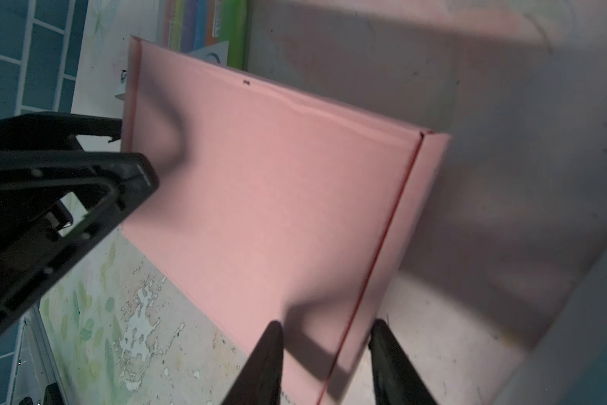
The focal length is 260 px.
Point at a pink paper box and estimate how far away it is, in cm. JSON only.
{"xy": [276, 223], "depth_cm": 9.8}
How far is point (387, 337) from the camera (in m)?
0.083
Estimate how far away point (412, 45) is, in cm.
12.6
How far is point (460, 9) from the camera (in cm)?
11.5
